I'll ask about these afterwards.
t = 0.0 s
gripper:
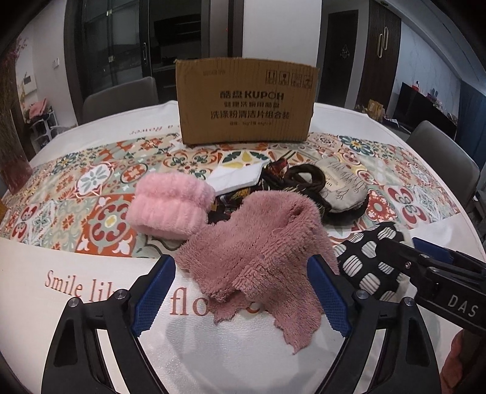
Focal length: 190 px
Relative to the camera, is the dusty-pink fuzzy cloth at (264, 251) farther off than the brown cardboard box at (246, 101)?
nope
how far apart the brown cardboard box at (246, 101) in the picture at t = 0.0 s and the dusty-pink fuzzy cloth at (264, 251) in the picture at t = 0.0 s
I get 24.1 cm.
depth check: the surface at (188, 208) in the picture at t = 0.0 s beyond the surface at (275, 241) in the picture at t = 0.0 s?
yep
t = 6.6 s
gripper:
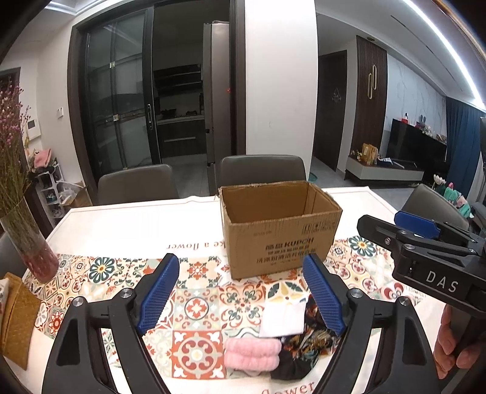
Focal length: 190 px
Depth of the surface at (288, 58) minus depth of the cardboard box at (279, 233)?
By about 72.2 cm.
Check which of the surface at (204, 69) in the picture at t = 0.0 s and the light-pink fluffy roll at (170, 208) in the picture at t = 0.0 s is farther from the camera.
Farther: the surface at (204, 69) in the picture at t = 0.0 s
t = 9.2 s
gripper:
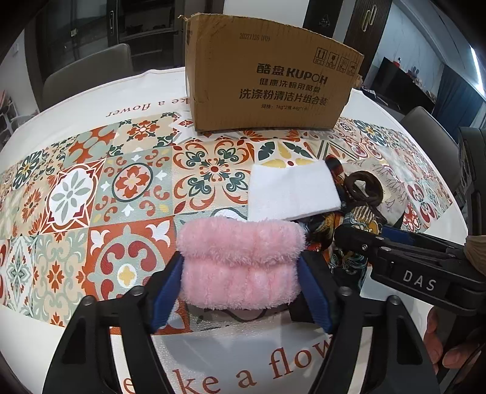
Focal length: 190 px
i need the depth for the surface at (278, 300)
Depth: 9.0 cm.
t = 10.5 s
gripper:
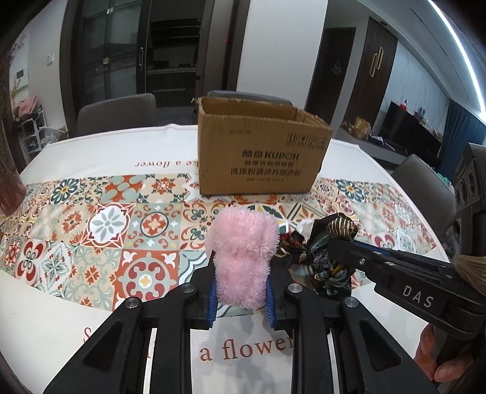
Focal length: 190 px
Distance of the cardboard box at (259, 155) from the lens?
That's 29.4 cm.
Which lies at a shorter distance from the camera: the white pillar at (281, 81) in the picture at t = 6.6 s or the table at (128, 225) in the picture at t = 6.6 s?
It looks like the table is nearer.
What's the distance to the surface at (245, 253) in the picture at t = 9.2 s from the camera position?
It's 9.0 cm away.
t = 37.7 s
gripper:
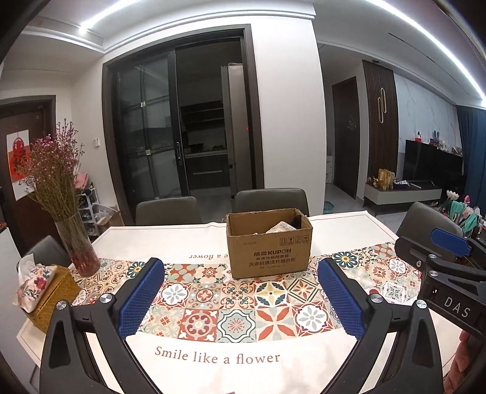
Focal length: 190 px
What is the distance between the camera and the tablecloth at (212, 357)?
29.4 cm.
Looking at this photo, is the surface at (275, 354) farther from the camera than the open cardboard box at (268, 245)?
nope
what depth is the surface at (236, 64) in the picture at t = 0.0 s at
I'd say 21.5 cm.
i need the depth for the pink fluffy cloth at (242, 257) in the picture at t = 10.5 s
Around 8.5 cm.
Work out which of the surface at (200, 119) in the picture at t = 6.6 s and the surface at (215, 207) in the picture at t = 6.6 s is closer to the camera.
The surface at (215, 207) in the picture at t = 6.6 s, it seems.
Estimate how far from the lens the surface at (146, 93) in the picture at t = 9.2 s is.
Maybe 29.5 cm.
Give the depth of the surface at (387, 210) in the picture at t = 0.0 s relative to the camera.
21.5 cm from the camera.
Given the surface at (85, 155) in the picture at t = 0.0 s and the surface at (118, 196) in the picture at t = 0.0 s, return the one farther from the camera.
The surface at (85, 155) in the picture at t = 0.0 s is the farther one.
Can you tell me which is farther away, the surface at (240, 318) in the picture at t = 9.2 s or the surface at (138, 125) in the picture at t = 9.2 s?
It's the surface at (138, 125) in the picture at t = 9.2 s.
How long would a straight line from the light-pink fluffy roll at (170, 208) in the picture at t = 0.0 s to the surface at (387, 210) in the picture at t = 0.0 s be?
They're about 28.5 cm apart.
